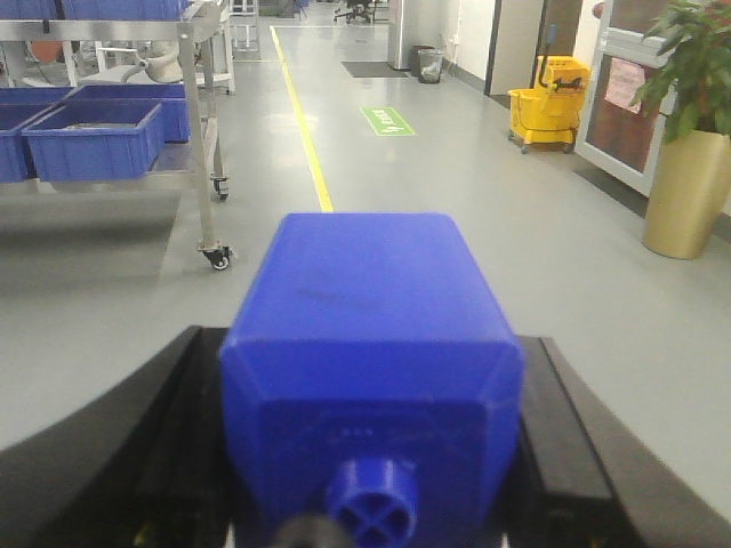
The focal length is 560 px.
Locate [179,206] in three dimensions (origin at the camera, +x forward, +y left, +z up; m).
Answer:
(2.616, 0.789, 0.199)

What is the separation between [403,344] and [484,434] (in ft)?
0.052

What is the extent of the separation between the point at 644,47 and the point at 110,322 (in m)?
2.458

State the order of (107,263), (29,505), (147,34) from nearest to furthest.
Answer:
1. (29,505)
2. (147,34)
3. (107,263)

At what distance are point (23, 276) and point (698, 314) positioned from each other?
2.345m

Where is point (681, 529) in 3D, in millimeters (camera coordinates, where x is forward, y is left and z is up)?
(63, -37, -31)

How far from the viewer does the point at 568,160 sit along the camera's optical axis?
3.220m

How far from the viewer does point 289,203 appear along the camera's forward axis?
266.3cm

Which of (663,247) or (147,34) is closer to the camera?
(147,34)

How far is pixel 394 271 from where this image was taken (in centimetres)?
10.1

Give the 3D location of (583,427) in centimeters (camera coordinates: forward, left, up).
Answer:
(8.3, -3.4, -2.6)

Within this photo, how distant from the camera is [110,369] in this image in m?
1.610

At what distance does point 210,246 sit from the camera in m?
2.063

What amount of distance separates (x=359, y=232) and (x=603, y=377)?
1675 mm

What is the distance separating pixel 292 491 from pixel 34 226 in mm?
2707

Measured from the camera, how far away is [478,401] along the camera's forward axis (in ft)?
0.241

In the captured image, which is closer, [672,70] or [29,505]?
[29,505]

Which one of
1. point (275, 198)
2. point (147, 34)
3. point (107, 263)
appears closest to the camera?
point (147, 34)

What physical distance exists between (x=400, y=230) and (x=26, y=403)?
1671 millimetres

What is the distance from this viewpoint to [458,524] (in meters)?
0.082

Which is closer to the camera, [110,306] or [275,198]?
[110,306]

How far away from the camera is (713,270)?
213.7cm

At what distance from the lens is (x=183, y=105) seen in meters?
2.197
